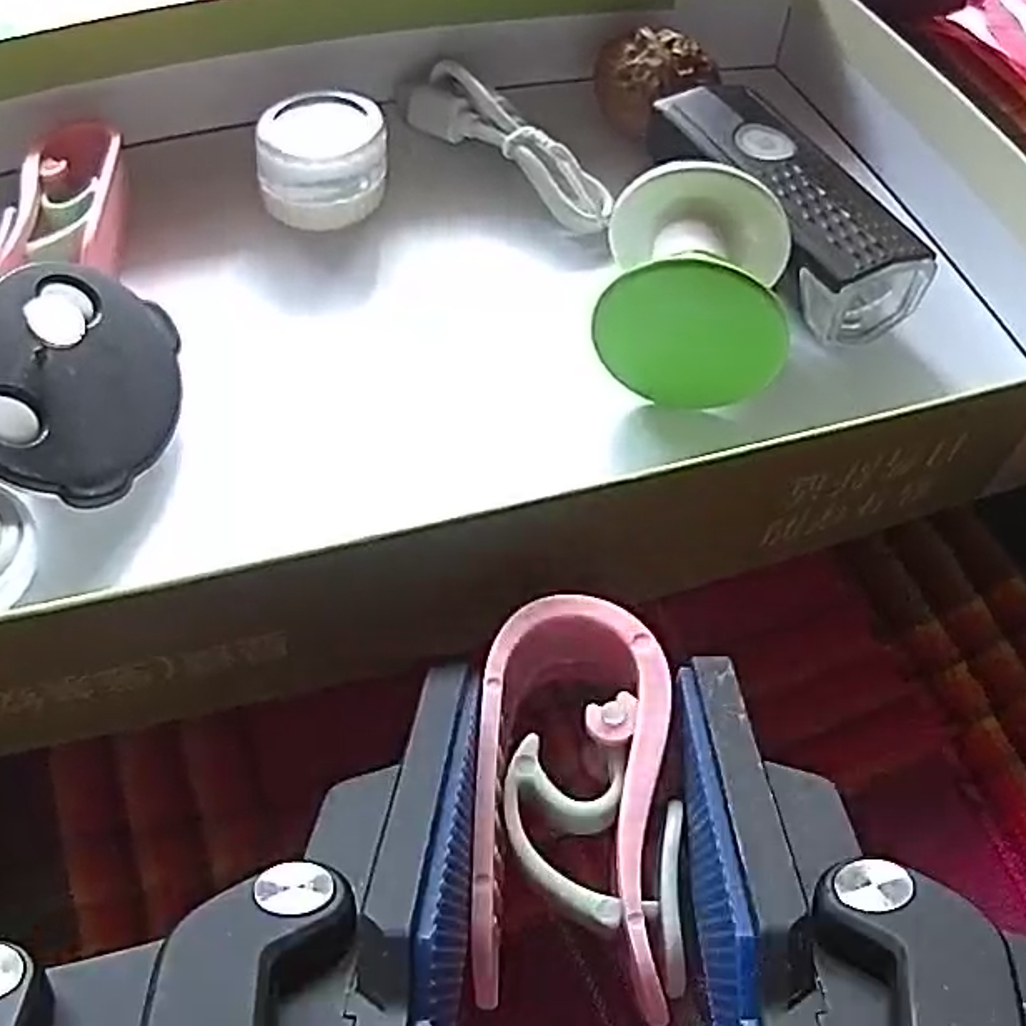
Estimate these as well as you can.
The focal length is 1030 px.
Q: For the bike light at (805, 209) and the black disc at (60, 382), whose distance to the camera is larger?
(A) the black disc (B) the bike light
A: (B)
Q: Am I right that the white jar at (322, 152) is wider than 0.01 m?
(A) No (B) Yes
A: (B)
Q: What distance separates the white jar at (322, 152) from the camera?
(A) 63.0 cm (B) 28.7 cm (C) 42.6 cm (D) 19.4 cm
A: (D)
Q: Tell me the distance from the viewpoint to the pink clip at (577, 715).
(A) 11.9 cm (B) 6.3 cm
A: (A)
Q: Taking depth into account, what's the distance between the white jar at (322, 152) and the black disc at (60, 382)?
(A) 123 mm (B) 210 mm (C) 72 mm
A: (C)
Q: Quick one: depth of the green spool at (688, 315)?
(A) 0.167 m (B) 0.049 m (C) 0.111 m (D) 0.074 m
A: (A)
